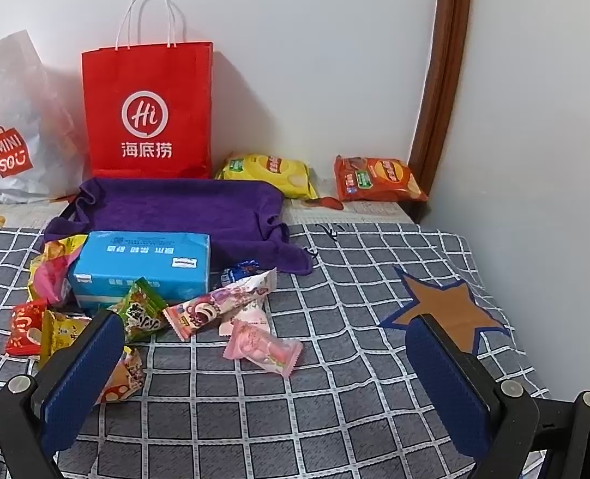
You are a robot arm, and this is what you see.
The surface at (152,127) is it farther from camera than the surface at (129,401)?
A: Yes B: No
A: Yes
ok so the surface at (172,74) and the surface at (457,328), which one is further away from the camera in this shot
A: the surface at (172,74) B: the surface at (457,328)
A: the surface at (172,74)
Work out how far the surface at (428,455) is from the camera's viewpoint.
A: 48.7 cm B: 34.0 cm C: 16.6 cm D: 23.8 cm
D: 23.8 cm
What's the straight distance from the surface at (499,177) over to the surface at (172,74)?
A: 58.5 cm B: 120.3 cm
A: 58.5 cm
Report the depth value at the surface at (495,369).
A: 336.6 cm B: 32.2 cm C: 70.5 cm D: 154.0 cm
B: 32.2 cm
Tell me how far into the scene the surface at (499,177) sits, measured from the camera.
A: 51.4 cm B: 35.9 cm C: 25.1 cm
A: 51.4 cm
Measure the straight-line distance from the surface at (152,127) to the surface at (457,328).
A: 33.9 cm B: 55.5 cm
B: 55.5 cm
